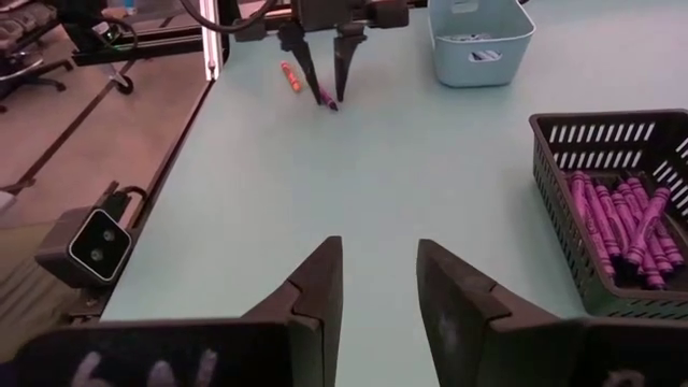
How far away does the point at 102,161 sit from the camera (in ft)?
6.12

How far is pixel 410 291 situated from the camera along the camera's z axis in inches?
9.57

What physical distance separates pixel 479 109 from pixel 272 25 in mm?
235

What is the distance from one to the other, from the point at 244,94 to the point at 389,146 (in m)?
0.22

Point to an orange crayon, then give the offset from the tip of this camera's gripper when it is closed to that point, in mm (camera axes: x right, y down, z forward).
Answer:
[289, 76], offset (-88, -176, 356)

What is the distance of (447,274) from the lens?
0.254 ft

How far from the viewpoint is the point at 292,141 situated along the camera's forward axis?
1.229 ft

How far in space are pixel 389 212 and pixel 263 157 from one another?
149 millimetres

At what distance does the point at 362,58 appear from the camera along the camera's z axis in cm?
48.4

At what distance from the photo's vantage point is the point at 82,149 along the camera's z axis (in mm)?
1960

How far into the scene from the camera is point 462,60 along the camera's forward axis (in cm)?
37.5

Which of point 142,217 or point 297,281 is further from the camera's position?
point 142,217

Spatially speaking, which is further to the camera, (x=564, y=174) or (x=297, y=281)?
(x=564, y=174)

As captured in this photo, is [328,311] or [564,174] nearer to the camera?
[328,311]

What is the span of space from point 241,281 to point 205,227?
69 millimetres

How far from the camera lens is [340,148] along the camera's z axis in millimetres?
358

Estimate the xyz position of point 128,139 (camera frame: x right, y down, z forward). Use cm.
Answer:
(-125.8, -32.0, 198.5)

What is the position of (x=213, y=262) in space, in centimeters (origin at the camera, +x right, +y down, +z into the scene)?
(-10.7, 5.4, 27.7)
